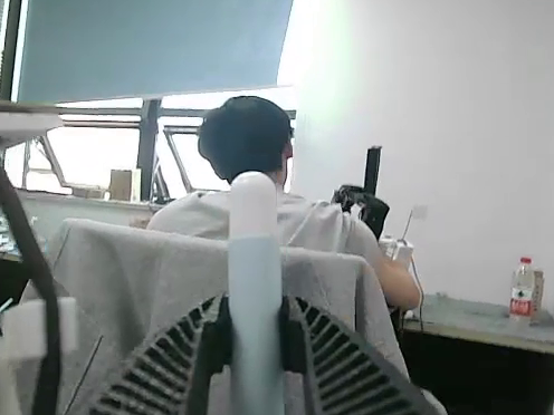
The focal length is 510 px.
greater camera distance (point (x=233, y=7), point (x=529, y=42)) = point (x=233, y=7)
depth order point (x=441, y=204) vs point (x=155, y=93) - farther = point (x=155, y=93)
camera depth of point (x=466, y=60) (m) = 1.72
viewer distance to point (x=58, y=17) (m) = 2.49
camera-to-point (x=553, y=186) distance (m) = 1.58
